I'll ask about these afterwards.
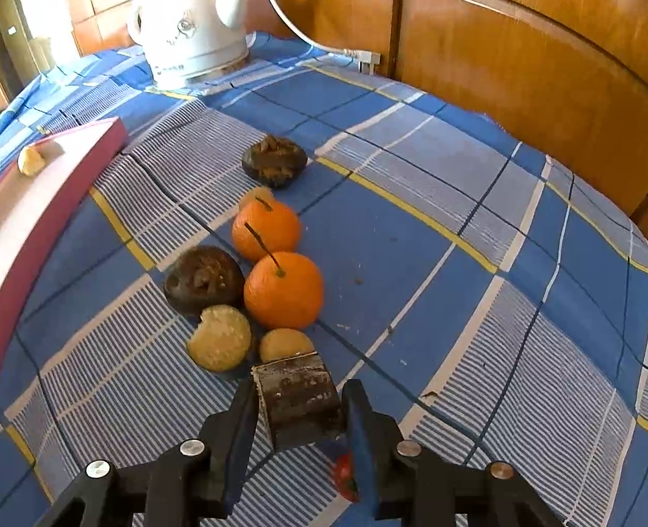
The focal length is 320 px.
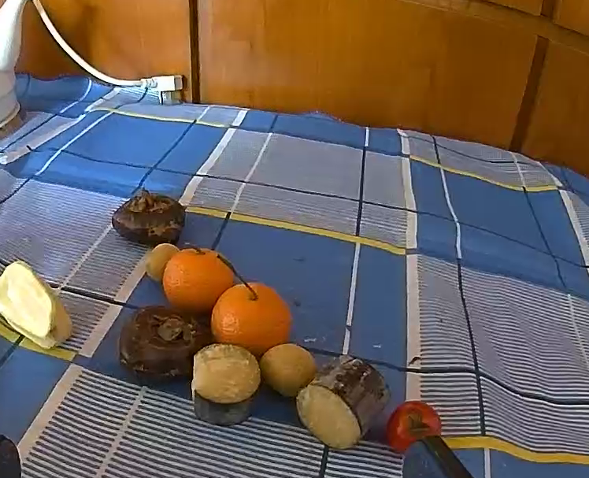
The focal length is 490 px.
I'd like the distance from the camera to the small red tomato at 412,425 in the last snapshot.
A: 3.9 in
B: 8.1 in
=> B: 8.1 in
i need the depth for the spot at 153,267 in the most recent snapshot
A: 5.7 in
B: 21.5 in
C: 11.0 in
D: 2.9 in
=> C: 11.0 in
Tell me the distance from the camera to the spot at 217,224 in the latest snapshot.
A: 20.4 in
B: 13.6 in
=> B: 13.6 in
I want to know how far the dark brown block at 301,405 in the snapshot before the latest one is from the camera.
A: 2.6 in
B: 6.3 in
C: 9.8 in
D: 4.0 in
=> D: 4.0 in
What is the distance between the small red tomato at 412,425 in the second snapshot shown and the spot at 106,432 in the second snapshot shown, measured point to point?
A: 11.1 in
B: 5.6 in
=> B: 5.6 in
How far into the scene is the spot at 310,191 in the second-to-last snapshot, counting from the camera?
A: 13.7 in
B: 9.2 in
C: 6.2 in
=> B: 9.2 in
